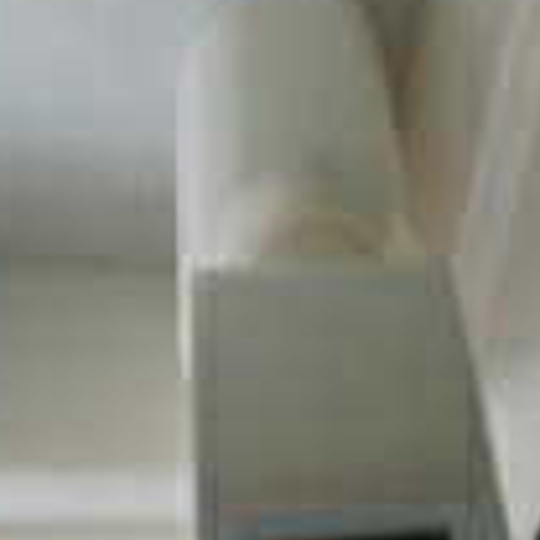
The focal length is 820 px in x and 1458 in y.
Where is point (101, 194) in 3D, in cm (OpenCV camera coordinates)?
(-2.7, -0.7, 13.3)

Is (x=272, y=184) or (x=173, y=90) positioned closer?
(x=272, y=184)

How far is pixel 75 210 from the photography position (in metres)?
0.13

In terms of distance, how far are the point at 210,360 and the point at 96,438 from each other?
41mm

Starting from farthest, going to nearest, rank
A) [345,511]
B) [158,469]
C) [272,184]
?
[158,469] > [272,184] > [345,511]

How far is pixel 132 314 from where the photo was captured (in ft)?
0.44

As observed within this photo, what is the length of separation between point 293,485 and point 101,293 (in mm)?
63

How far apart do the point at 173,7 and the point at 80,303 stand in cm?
3.3

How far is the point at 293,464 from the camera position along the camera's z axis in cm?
8.3

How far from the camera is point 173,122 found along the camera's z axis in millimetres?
128

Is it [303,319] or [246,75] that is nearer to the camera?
[303,319]

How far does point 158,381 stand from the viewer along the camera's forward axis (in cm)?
12.9

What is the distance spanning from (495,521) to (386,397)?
0.52 inches

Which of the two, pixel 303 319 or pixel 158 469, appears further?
pixel 158 469

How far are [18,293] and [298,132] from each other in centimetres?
5.5

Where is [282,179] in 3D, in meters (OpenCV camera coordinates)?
(0.002, -0.006, 0.102)

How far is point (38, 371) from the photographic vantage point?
0.419 ft

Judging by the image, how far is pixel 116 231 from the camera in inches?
5.35

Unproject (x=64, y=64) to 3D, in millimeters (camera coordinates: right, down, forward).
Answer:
(-30, -17, 122)

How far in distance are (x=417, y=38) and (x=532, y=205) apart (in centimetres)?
2.6

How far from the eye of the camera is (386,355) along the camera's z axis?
8.9 centimetres

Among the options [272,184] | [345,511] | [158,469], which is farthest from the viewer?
[158,469]

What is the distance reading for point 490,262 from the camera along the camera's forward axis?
4.36 inches
